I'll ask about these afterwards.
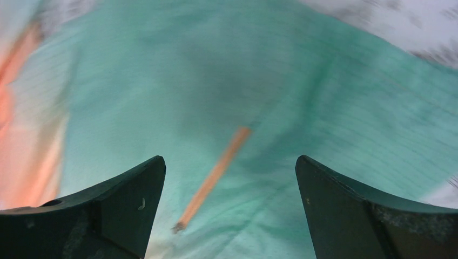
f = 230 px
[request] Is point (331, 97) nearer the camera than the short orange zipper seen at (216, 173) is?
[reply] Yes.
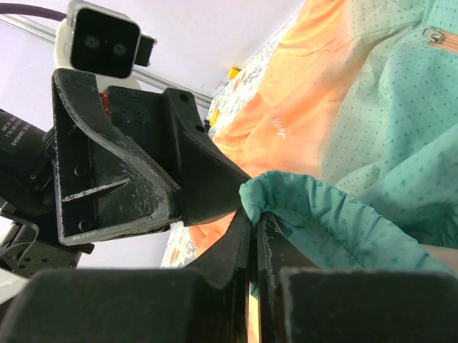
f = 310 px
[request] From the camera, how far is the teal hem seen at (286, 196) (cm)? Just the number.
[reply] 13.1
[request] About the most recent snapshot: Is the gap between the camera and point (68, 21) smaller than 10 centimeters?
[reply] No.
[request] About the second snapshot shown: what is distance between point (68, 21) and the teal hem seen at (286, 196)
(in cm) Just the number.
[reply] 18.6
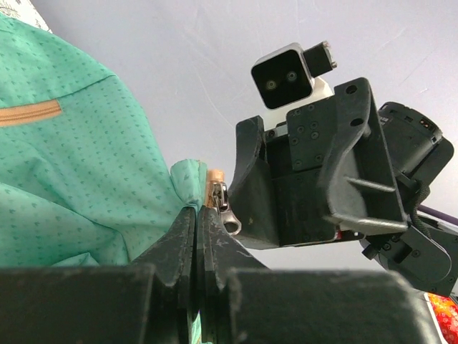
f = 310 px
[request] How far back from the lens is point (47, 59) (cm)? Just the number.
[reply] 20.0
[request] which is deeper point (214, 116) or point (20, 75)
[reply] point (214, 116)
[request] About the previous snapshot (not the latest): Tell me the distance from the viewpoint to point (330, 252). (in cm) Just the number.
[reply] 12.3
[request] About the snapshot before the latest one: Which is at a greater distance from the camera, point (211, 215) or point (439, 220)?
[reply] point (211, 215)
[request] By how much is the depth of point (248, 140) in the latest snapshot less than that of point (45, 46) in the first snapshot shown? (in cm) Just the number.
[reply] 4.6
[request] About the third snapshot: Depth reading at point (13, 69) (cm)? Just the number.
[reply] 18.6
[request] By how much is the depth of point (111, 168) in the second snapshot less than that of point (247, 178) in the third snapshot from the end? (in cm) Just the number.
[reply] 6.8
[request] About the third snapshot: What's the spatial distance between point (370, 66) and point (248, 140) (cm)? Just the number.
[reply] 32.3
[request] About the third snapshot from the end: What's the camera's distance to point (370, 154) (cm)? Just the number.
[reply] 18.7
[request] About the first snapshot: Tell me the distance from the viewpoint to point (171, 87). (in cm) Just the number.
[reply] 24.0
